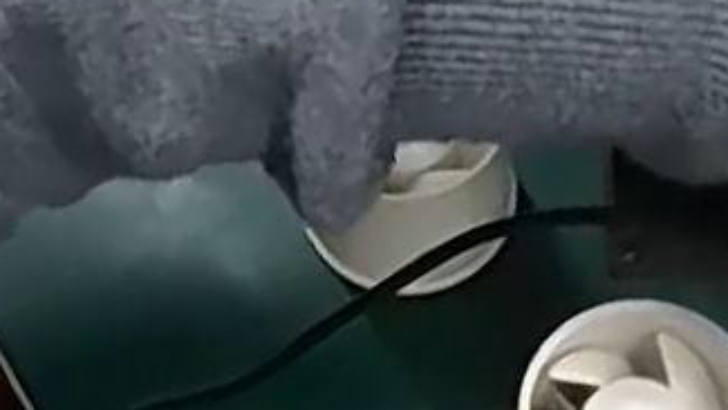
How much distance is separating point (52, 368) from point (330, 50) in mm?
213

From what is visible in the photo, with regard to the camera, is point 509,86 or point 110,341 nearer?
point 509,86

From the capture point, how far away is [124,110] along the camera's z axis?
22.5 centimetres

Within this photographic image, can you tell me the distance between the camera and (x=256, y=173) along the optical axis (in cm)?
37.7

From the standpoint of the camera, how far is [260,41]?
20.9 cm

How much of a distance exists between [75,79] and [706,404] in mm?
158

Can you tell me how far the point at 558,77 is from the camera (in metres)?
0.219

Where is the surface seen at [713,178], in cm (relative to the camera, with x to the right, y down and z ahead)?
(5.7, -0.4, 23.2)

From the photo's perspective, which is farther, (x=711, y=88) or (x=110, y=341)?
(x=110, y=341)

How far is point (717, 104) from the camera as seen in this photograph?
216 mm

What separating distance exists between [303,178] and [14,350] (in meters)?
0.186

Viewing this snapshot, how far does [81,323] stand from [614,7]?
219 millimetres

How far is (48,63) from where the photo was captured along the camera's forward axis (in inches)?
8.66

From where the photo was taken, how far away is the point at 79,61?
21.8 centimetres

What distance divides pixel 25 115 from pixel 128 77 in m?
0.017

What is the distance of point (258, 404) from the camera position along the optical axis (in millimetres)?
401

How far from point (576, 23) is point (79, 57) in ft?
0.244

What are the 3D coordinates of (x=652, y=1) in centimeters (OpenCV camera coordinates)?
(4.3, -3.0, 21.2)

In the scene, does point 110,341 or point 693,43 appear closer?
point 693,43

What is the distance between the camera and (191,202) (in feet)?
1.241

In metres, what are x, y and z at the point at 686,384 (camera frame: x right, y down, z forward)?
(0.070, 0.039, 0.306)
